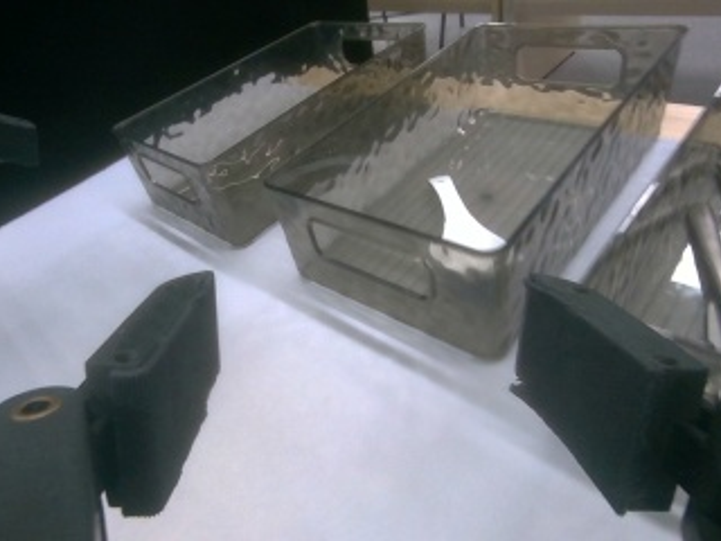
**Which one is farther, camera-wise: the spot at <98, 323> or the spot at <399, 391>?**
The spot at <98, 323>

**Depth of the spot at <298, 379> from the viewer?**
0.274 meters

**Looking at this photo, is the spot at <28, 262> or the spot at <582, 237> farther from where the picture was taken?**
The spot at <28, 262>

